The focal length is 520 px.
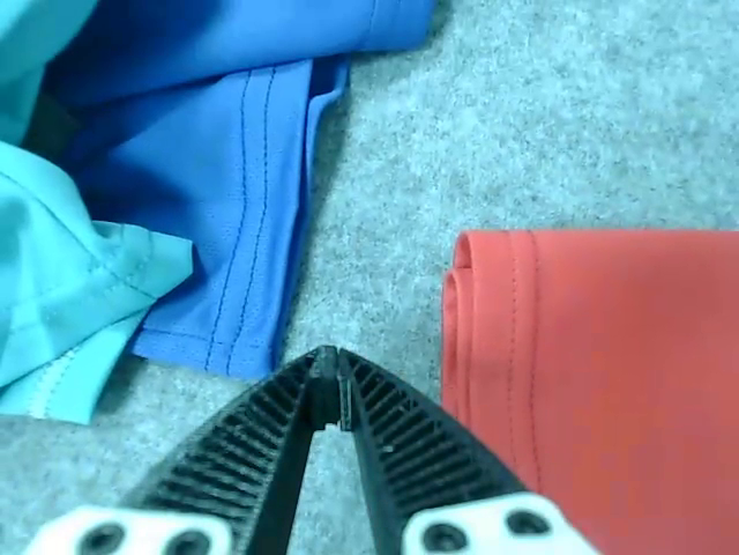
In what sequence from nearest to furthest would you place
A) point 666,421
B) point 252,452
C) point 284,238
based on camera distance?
point 252,452 → point 666,421 → point 284,238

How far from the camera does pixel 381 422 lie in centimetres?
9.7

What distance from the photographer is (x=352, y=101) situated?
16.5 cm

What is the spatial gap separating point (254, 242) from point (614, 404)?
4.00 inches

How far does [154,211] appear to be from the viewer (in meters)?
0.15

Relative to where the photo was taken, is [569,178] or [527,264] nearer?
[527,264]

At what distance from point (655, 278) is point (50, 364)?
0.16m

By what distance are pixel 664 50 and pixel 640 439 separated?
11.9 cm

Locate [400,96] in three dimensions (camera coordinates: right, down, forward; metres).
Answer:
(0.013, -0.055, 0.165)

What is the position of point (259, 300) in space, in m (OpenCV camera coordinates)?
(-0.027, 0.008, 0.147)

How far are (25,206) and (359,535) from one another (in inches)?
4.54

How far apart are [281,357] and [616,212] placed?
10.6cm

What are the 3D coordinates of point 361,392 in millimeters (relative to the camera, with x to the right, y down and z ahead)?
(1, 25, 108)

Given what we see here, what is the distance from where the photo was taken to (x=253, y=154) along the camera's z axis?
5.93 inches

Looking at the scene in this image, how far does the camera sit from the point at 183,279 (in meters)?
0.14

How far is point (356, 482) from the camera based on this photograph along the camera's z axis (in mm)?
143

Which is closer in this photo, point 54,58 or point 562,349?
point 562,349

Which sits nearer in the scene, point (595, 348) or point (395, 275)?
point (595, 348)

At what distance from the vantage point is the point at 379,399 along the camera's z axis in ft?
0.35

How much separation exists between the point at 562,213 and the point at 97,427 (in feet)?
0.48

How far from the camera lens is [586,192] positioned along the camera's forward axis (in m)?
0.16

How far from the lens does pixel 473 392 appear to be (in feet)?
0.43

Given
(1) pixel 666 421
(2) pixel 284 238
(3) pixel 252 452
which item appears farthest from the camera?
(2) pixel 284 238
